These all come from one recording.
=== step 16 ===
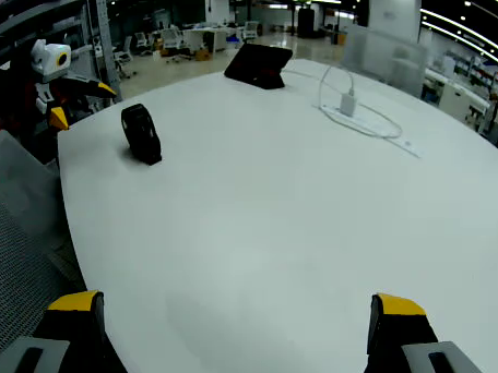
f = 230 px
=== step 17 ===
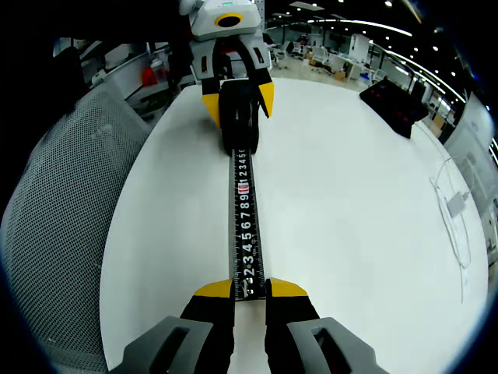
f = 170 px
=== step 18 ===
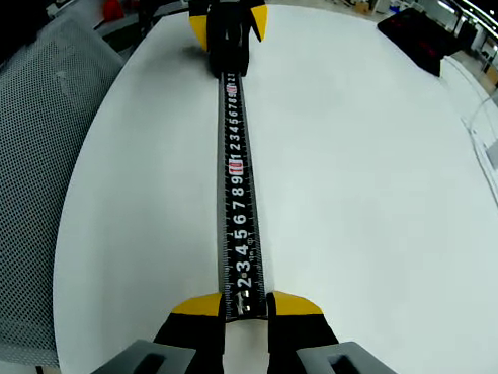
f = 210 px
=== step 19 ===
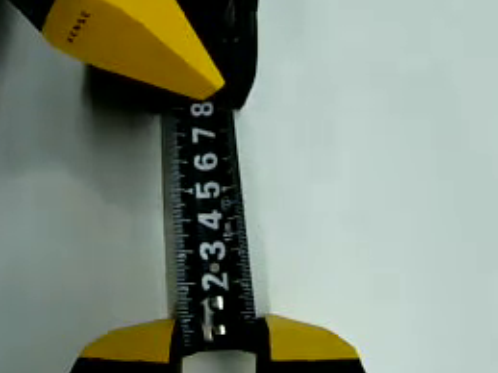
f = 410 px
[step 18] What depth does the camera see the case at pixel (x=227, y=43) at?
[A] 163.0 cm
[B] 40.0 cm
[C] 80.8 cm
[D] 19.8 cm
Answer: D
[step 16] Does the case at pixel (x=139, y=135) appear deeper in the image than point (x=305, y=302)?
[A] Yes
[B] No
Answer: A
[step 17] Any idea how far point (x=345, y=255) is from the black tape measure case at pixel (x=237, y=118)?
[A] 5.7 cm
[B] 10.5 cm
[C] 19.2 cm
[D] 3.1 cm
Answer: C
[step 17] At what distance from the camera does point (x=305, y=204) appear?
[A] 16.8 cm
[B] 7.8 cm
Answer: A
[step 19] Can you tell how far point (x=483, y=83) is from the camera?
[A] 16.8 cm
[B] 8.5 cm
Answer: A
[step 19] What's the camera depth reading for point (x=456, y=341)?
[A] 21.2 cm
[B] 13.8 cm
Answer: B
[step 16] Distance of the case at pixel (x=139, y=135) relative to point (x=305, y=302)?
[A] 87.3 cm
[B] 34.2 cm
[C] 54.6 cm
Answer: B
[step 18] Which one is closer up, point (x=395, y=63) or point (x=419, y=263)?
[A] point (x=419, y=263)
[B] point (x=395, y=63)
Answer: A
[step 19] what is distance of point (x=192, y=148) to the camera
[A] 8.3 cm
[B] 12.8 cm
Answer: B
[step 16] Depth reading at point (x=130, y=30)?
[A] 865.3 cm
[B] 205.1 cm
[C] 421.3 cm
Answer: C
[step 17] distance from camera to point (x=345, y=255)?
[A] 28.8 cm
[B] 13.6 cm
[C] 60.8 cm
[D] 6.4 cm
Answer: B
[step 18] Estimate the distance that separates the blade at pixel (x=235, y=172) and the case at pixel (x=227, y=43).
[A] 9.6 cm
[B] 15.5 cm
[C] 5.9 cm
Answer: B
